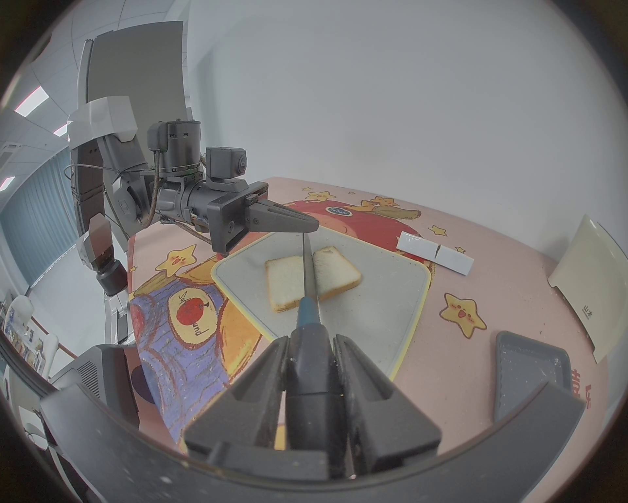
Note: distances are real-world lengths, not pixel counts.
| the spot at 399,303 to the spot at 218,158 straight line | 24.2 centimeters. |
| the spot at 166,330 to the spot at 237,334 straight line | 9.4 centimeters. |
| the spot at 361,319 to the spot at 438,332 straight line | 8.3 centimeters. |
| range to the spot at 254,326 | 15.8 centimeters. |
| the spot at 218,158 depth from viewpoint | 14.1 centimeters. |
